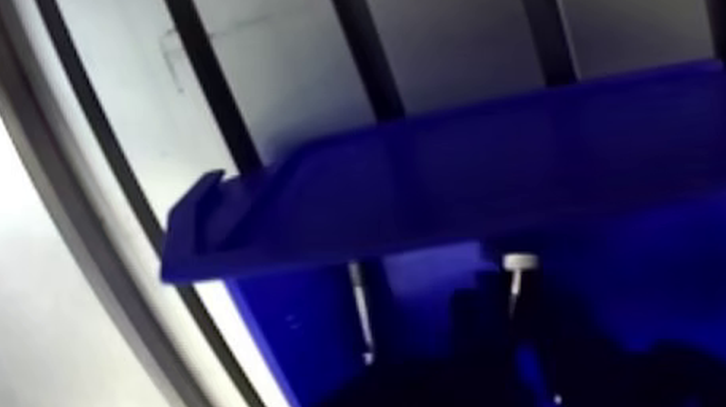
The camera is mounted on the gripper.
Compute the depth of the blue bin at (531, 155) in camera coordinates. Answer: Around 5.0 inches.
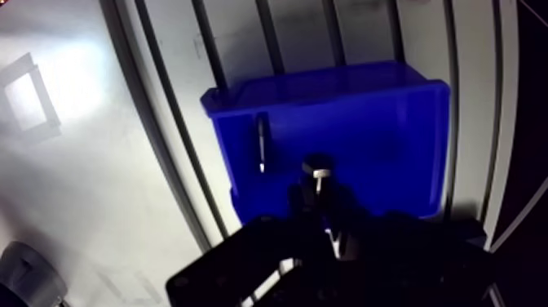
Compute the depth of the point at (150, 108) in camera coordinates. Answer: Around 10.9 inches.
